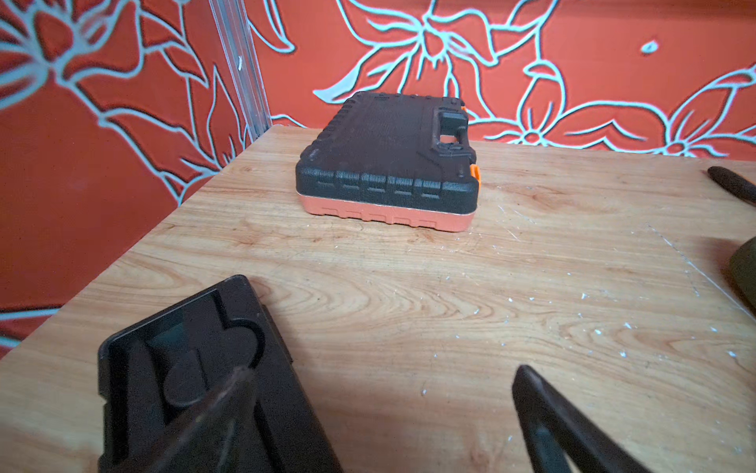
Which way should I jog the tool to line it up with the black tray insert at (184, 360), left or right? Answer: Left
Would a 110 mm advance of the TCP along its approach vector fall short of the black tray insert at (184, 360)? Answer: No
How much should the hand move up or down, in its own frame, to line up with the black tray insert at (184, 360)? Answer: 46 mm down
